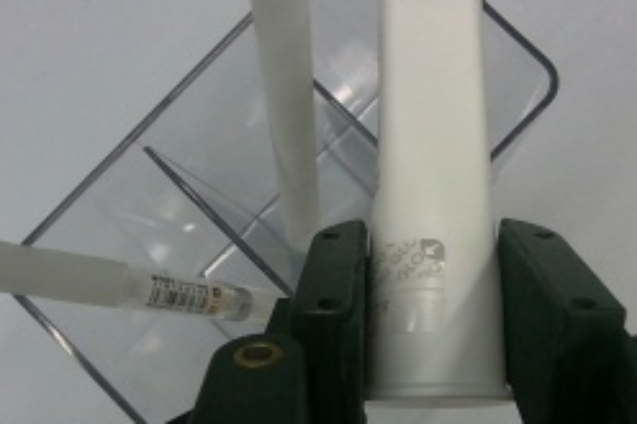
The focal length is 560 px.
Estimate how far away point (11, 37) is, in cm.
23.3
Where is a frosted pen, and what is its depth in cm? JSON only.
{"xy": [29, 268], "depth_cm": 11.9}
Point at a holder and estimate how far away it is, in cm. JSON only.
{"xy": [527, 65], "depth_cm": 22.7}
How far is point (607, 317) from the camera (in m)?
0.078
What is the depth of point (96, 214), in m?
0.229
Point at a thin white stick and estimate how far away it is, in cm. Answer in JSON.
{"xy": [286, 111], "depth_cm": 14.0}
